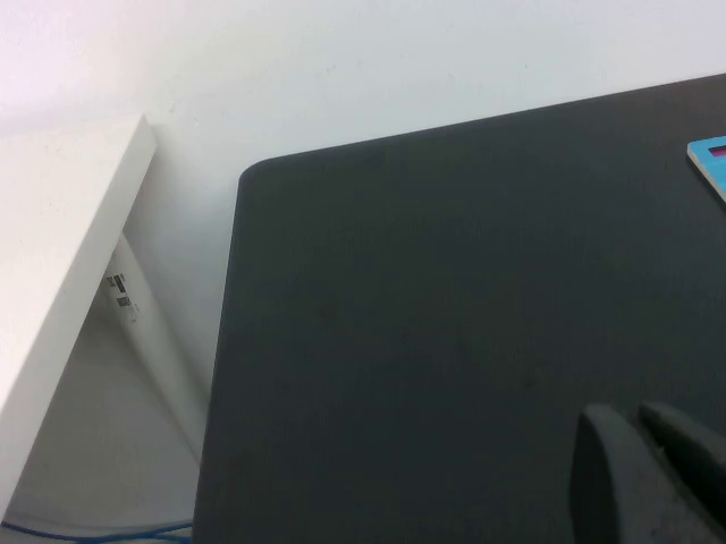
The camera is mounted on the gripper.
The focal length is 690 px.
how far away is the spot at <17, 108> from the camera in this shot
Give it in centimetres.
55.8 cm

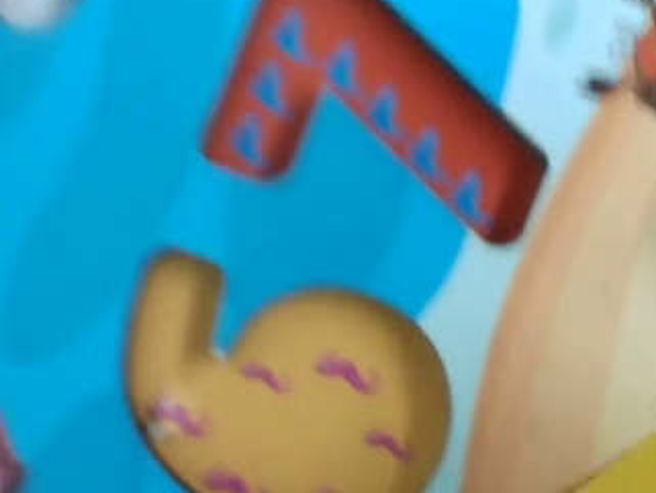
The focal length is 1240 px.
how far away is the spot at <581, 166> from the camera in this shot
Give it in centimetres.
14.1 cm

